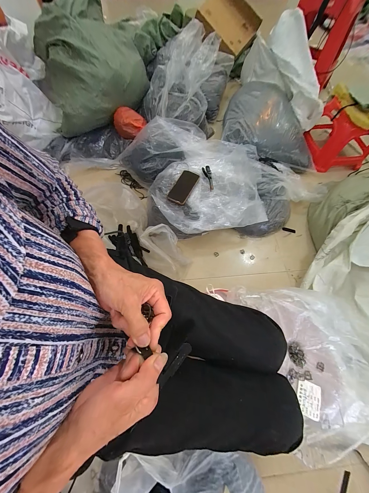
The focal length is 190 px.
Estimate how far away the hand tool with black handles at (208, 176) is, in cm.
80.6
